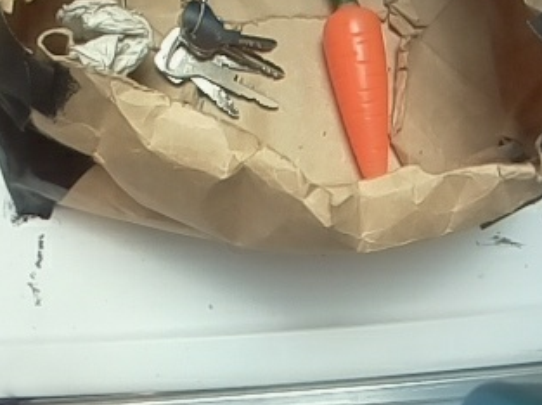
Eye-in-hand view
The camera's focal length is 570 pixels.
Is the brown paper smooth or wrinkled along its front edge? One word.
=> Wrinkled
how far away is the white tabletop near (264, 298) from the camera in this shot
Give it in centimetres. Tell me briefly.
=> Around 28.0cm.
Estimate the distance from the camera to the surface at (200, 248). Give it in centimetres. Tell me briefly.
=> About 28.1cm.
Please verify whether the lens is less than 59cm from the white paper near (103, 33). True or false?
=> True
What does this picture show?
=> An open brown paper bag on a white surface, with an orange carrot, a bunch of keys and a crumpled whitish wad in it.
